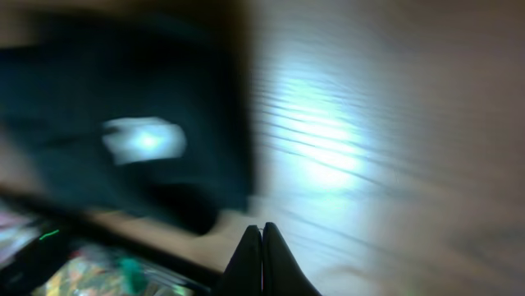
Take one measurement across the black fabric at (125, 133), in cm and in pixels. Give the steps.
True size: about 15.4 cm
Edge pixels: (125, 25), (126, 211)
Size in pixels = sqrt((126 - 125)^2 + (211 - 25)^2) = 186 px
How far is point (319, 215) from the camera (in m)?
0.22
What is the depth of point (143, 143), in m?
0.20
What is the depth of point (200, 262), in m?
0.34
